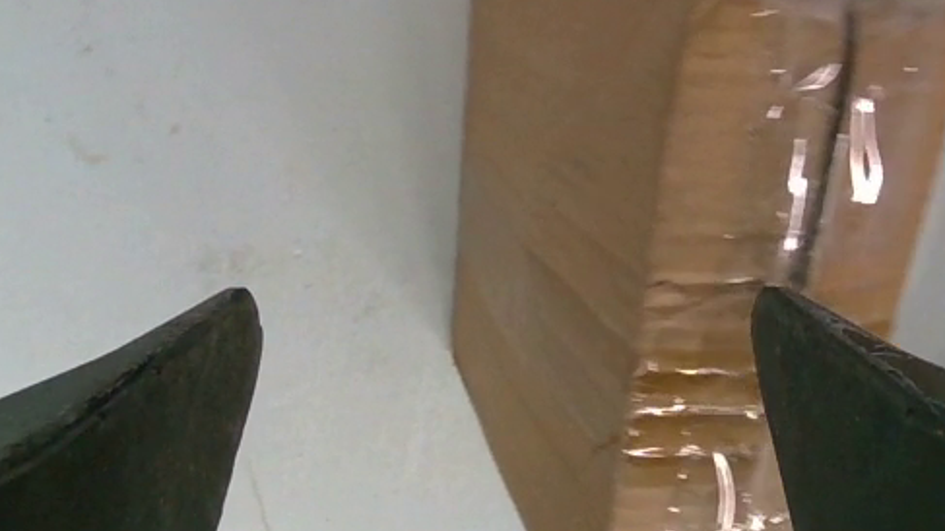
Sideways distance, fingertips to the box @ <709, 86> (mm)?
right 44
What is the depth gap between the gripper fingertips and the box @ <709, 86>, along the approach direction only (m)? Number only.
0.053
